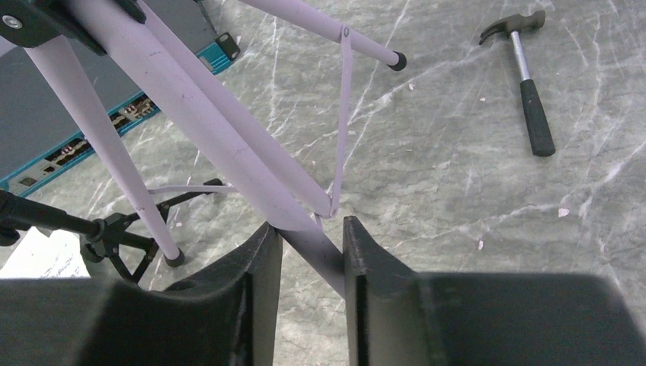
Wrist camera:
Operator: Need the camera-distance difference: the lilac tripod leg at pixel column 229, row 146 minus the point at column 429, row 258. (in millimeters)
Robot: Roughly -193 mm.
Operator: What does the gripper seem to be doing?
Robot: It seems to be gripping, or about to grip, one of the pale lilac tubes of the stand.
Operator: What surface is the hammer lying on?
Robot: The hammer is lying on the grey, marble-patterned floor.
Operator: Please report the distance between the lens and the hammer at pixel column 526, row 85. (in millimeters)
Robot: It's about 323 mm away.
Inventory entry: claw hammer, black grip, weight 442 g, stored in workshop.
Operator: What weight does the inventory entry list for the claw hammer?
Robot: The entry lists a weight of 442 g.
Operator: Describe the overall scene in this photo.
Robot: A dark gripper at the bottom of the view is closed around or right beside a pale lilac tube of a stand with several legs and black feet. The stand is on a grey, marble-patterned floor, with a hammer lying at the upper right. On the left are a grey and teal object and some black stand-like hardware.
